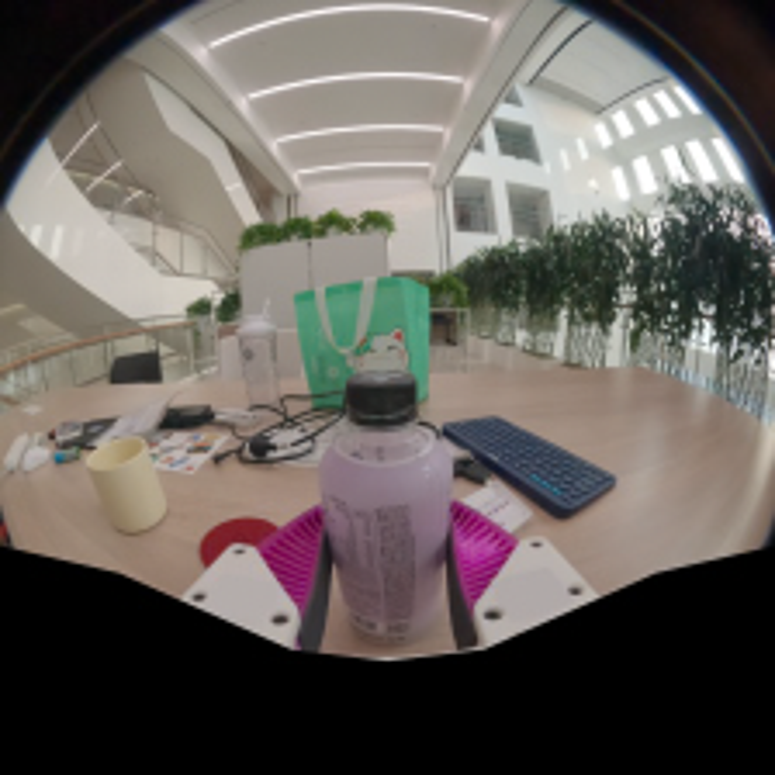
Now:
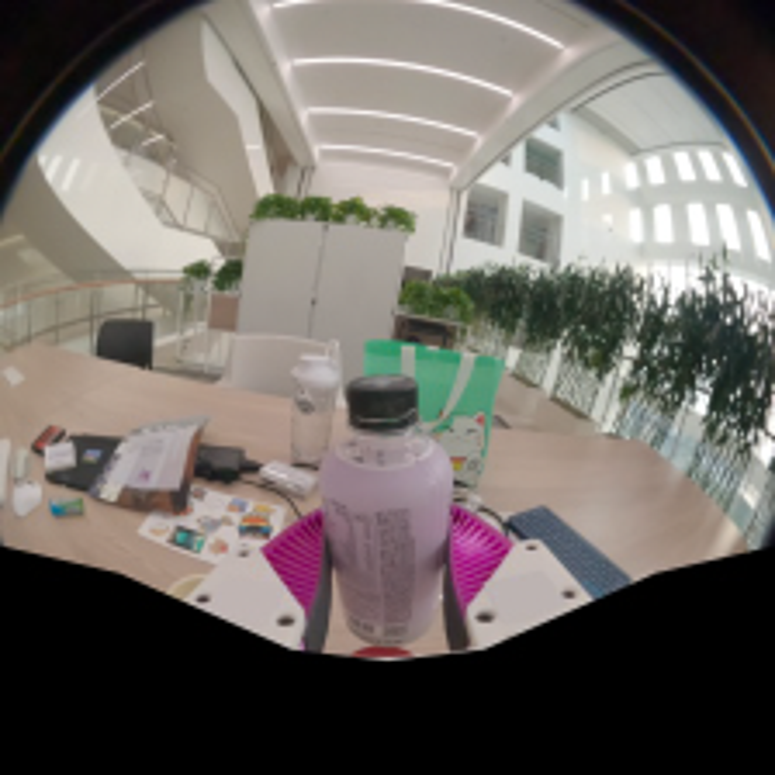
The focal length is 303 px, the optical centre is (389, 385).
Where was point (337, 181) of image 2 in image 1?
[322, 203]
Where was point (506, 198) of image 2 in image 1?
[490, 185]
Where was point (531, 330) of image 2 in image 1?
[531, 302]
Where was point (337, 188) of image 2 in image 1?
[321, 208]
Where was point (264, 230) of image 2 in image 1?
[252, 257]
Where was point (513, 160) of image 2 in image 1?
[487, 146]
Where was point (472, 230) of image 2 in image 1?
[465, 223]
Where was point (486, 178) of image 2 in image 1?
[464, 169]
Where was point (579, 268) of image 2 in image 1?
[561, 227]
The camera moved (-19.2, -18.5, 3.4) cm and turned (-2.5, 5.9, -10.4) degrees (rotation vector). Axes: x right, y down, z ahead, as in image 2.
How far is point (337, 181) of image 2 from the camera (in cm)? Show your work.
Match in image 1: (322, 203)
Lens distortion: too large to triangulate
Depth ≈ 672.9 cm
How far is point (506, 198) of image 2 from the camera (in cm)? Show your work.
Match in image 1: (490, 185)
Lens distortion: too large to triangulate
Depth ≈ 606.9 cm
